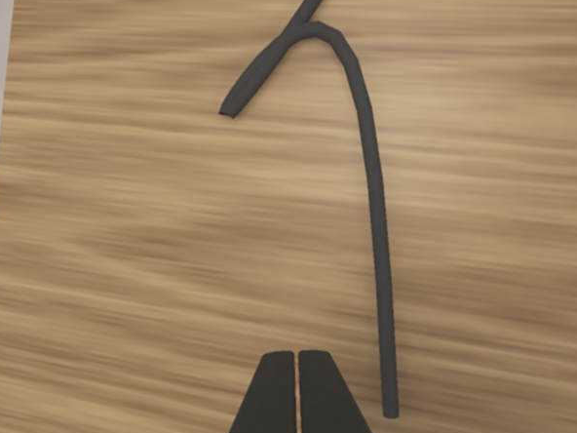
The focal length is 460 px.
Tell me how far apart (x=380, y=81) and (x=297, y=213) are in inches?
2.40

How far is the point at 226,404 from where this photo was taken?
0.191 meters

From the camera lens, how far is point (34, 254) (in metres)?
0.211

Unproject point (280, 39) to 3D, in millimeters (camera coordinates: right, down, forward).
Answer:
(-3, -70, 183)

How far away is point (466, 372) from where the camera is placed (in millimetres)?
172

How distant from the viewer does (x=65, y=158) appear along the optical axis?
0.209 metres

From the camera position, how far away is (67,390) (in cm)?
20.6

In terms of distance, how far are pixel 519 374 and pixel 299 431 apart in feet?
0.283

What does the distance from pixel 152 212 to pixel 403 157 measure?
0.353 ft

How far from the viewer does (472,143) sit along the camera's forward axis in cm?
17.3

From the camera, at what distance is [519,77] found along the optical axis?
17.1 cm

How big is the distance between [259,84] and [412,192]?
75 millimetres

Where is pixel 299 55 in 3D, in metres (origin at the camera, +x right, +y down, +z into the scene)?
(0.005, -0.066, 0.188)

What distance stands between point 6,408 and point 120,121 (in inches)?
5.64

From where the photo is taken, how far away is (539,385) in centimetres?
16.7

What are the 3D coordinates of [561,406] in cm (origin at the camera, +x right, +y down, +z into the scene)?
(9.8, 6.8, 16.5)

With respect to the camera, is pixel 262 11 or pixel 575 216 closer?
pixel 575 216

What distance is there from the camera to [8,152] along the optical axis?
0.707ft

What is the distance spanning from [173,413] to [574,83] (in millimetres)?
204
